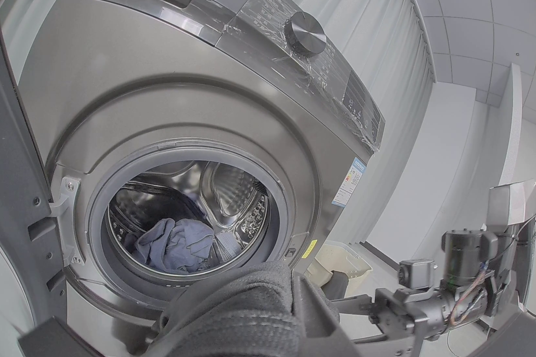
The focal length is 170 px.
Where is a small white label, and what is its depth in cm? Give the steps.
Position in the image: (346, 189)
Edges: (338, 205), (361, 161)
Size in pixels = sqrt((361 - 338)**2 + (205 - 161)**2) = 50 px
True size ~ 11.3 cm
Depth = focal length * true size / size in pixels = 170 * 11.3 / 50 = 38.4 cm
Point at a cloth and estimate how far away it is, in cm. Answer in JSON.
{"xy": [172, 248], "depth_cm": 37.3}
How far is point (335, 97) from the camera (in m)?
0.23
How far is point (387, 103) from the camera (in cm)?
131.6
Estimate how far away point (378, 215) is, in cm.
226.7
